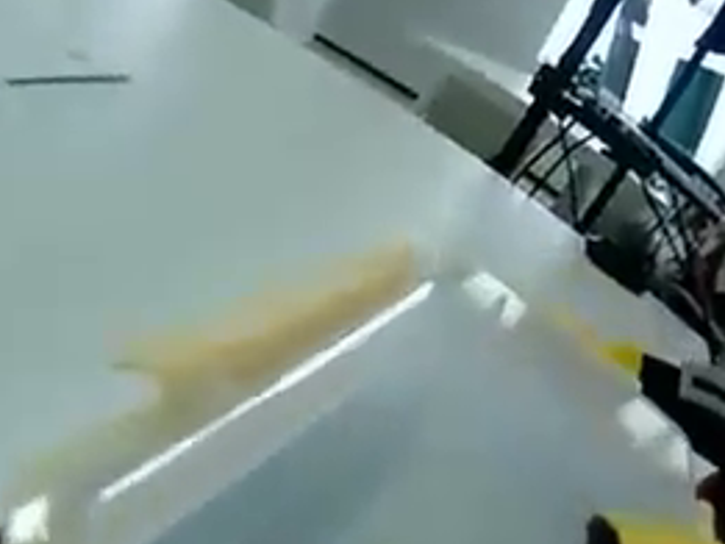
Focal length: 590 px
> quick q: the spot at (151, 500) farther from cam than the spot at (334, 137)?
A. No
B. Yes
A.
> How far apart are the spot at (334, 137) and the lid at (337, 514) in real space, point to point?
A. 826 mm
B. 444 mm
B.
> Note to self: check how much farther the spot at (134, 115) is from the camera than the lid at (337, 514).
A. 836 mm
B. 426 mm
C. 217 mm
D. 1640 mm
C.
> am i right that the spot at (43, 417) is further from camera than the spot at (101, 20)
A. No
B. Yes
A.
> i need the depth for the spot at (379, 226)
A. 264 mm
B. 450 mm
B.
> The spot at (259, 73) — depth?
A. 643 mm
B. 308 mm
A.
